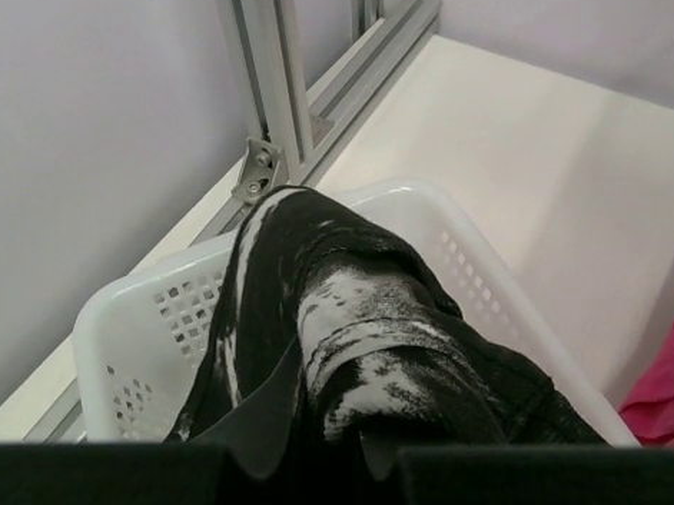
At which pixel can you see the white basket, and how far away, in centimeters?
(143, 348), 38.1 centimeters

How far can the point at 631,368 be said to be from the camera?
417mm

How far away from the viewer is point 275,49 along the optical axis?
398 mm

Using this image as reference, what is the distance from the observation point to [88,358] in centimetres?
33.6

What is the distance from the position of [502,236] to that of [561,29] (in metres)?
0.256

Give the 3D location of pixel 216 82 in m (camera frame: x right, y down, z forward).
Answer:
(-0.112, -0.157, 0.525)

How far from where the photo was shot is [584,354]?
1.400 feet

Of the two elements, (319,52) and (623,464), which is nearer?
(623,464)

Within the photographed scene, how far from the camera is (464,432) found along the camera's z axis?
0.263 ft

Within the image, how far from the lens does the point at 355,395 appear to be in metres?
0.085

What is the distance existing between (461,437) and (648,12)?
23.31 inches

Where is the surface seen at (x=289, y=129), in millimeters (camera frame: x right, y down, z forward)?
(-38, -99, 458)

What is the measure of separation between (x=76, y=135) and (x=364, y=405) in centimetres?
39.5

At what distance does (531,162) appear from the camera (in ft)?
1.794

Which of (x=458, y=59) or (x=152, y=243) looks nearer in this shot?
(x=152, y=243)

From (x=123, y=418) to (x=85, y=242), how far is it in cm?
18.8

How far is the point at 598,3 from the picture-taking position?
55.6 cm

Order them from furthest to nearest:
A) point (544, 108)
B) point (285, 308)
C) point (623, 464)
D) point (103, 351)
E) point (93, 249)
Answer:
point (544, 108), point (93, 249), point (103, 351), point (285, 308), point (623, 464)
